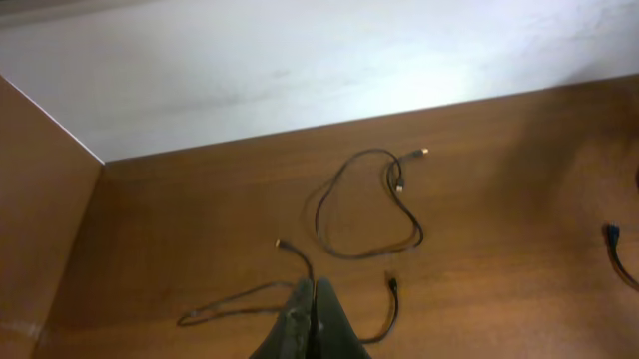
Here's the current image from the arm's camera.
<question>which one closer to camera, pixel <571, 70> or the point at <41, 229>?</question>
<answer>point at <41, 229></answer>
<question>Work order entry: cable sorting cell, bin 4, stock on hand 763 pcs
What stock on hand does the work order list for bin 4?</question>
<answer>763 pcs</answer>
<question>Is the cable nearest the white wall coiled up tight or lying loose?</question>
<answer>Lying loose</answer>
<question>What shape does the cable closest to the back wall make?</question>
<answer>It makes a rough, open loop.</answer>
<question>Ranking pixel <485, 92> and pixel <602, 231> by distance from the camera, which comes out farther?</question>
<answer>pixel <485, 92></answer>
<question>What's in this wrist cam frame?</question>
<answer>A few dark cables lie scattered on a brown surface with a white wall behind it, and dark gripper fingers poke in at the bottom edge.</answer>
